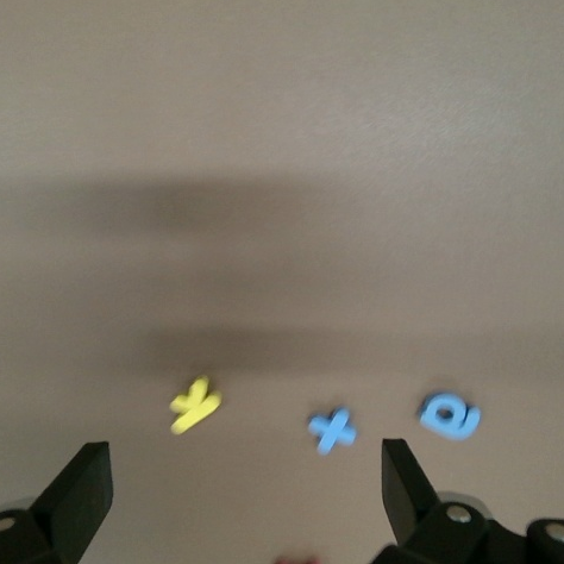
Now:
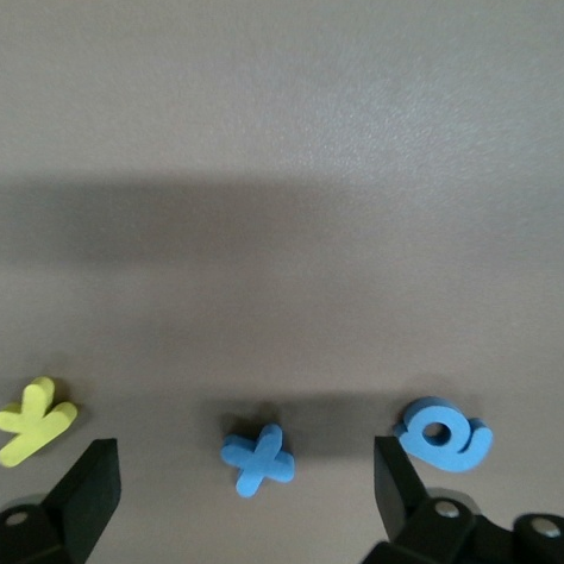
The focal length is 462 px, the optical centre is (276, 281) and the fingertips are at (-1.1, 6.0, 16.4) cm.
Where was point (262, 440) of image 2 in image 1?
[335, 417]
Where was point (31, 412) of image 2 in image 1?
[194, 399]
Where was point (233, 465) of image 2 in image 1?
[315, 434]
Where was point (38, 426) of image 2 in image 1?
[197, 408]
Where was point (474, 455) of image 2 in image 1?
[468, 428]
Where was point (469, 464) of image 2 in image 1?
[464, 435]
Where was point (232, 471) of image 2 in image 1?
[314, 438]
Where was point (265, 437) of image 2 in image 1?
[337, 415]
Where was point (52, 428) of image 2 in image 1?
[205, 409]
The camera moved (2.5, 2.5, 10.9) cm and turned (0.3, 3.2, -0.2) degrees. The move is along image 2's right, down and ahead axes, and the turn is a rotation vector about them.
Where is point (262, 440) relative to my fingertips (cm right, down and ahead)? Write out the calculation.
Same point in image 1: (335, 417)
Lens distortion: small
With the camera's turn undone = (335, 417) rotated by (-0.3, -3.2, 0.2) degrees = (309, 419)
Disparity in x = 309 − 262 = 47 px
Pixels from centre = 309 − 276 = 33 px
Depth = (focal length × move right − pixels from centre × move ahead) ÷ disparity = (462 × 2.5 − 33 × 10.9) ÷ 47 = (1155 − 359.7) ÷ 47 = 795.3 ÷ 47 = 16.9 cm
Right of the camera = (x − centre x) × depth ÷ focal length = (262 − 276) × 16.9 ÷ 462 = -0.5 cm
Down from the camera = (y − centre y) × depth ÷ focal length = (440 − 281) × 16.9 ÷ 462 = 5.8 cm
From the fingertips = (right, down, depth) − fingertips = (-0.5, 5.8, 16.9) − (-1.1, 6.0, 16.4) = (0.6, -0.2, 0.5) cm
Between the fingers? maybe
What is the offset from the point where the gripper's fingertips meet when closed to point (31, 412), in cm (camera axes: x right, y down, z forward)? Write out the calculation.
Same point in image 1: (194, 399)
Lens distortion: small
With the camera's turn undone = (194, 399) rotated by (-0.3, -3.2, 0.2) degrees = (167, 403)
Disparity in x = 167 − 31 = 136 px
Pixels from centre = 167 − 276 = -109 px
Depth = (focal length × move right − pixels from centre × move ahead) ÷ disparity = (462 × 2.5 − (-109) × 10.9) ÷ 136 = (1155 − (-1188.1)) ÷ 136 = 2343.1 ÷ 136 = 17.2 cm
Right of the camera ≈ -9.2 cm
Down from the camera ≈ 5.0 cm
From the fingertips = (right, down, depth) − fingertips = (-9.2, 5.0, 17.2) − (-1.1, 6.0, 16.4) = (-8.1, -1.0, 0.8) cm
Between the fingers? no
